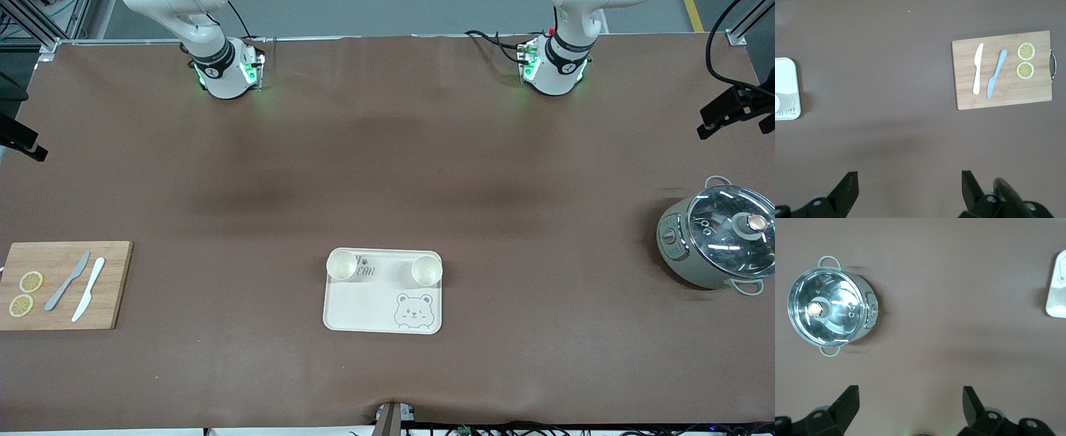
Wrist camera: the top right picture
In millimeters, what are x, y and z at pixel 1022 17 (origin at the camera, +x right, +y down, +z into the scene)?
(347, -317, 598)

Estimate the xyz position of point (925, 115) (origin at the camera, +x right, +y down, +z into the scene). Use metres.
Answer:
(0.013, 0.021, 0.634)

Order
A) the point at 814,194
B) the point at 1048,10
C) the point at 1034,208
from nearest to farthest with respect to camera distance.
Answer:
the point at 1034,208 → the point at 1048,10 → the point at 814,194

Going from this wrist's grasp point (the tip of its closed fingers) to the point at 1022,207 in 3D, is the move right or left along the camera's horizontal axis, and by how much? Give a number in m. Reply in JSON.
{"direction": "right", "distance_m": 0.065}

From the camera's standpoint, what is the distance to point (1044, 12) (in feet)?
1.953

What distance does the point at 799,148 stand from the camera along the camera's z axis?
0.651m

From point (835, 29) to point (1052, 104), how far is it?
81.4cm

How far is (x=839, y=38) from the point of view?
61.3 cm

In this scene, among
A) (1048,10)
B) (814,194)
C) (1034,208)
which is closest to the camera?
(1034,208)

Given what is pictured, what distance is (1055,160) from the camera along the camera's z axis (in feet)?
2.105

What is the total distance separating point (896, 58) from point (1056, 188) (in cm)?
76.0

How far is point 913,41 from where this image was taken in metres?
0.611

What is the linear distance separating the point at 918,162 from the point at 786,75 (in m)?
0.564

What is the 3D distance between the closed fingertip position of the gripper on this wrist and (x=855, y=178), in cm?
4.8

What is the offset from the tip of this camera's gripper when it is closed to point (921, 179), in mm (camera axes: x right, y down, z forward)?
(13, 203, 491)

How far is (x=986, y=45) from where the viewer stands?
596 millimetres

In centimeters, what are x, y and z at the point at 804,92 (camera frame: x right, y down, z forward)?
(-42.3, -6.3, 63.2)

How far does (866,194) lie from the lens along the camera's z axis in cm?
66.3

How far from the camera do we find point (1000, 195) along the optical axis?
0.109 metres

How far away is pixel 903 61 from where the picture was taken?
0.617 m

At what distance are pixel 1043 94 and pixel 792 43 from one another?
2.960ft

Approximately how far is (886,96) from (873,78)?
80 millimetres

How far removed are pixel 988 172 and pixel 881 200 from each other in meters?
0.415

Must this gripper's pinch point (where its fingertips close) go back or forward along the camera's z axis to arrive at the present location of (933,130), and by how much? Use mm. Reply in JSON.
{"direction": "forward", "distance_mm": 474}

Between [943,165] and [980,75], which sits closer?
[980,75]

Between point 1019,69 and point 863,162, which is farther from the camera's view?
point 863,162
